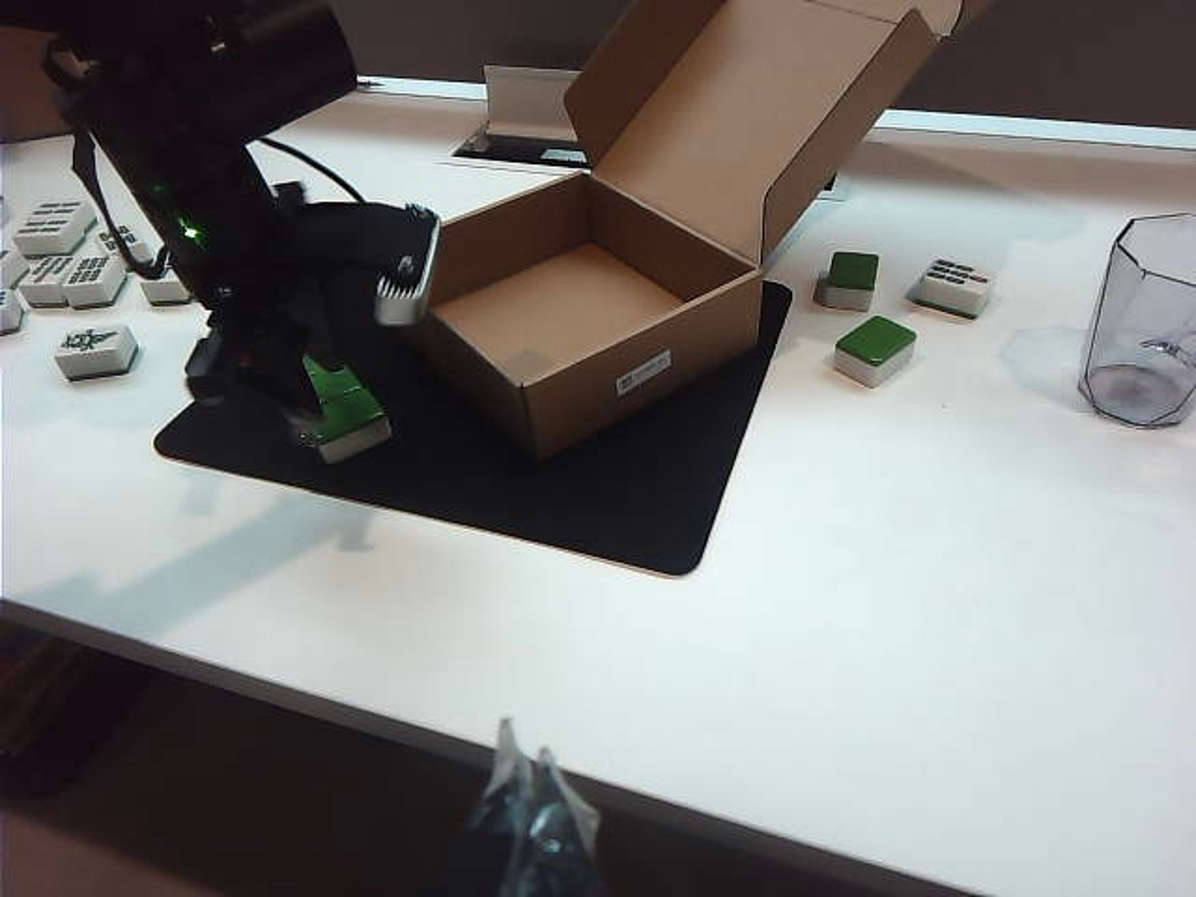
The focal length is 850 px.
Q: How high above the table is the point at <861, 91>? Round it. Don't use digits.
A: sixteen centimetres
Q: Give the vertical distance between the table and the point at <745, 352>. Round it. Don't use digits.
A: zero centimetres
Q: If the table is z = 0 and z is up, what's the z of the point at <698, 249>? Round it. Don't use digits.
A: five centimetres
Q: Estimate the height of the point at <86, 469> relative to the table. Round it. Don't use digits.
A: zero centimetres
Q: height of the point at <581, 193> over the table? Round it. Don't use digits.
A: five centimetres
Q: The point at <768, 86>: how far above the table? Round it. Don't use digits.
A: twelve centimetres
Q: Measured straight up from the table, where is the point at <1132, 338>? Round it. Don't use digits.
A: six centimetres
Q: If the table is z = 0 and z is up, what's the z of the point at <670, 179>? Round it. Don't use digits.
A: seven centimetres
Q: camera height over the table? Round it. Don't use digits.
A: thirty-six centimetres
